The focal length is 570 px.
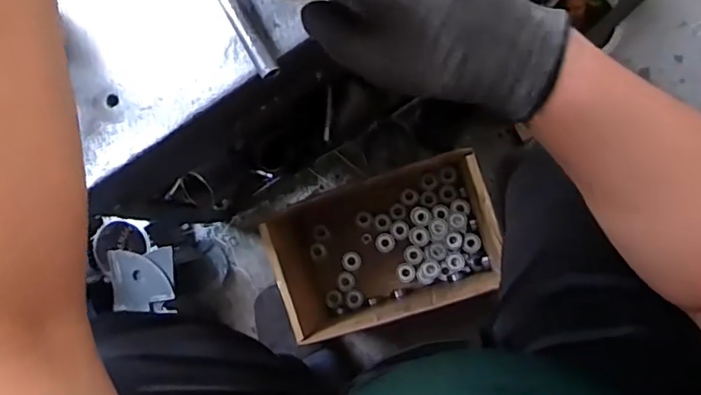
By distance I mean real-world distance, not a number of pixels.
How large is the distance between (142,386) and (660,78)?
0.889m

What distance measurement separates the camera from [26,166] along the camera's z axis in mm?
284

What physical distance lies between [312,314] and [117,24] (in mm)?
463

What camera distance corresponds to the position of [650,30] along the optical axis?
36.49 inches

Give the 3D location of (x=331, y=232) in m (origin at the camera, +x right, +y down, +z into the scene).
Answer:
(-0.033, 0.058, 0.947)

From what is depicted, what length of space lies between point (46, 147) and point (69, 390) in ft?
0.407

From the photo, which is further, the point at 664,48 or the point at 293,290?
the point at 664,48

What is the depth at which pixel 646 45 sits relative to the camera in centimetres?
93.2

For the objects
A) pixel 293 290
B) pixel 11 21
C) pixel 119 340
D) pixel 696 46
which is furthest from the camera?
pixel 696 46

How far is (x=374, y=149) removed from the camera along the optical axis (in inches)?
38.62

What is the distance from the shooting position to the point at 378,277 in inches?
37.05

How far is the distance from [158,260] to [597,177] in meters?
0.686

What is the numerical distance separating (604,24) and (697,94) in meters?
0.237

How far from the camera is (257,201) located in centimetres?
100.4

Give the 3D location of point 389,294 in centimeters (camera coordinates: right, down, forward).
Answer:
(6.5, 16.0, 93.4)

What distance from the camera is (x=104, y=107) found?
1.907 feet

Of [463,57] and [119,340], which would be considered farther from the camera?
[119,340]

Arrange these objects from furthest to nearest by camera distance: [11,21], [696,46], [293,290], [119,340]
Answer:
[696,46] → [293,290] → [119,340] → [11,21]

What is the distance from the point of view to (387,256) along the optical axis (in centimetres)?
94.3

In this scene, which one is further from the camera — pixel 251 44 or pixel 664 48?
pixel 664 48

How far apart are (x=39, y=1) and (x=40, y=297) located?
6.16 inches

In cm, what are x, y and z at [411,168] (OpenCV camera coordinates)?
(8.4, -4.0, 78.4)

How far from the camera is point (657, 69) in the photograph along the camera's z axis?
3.057ft
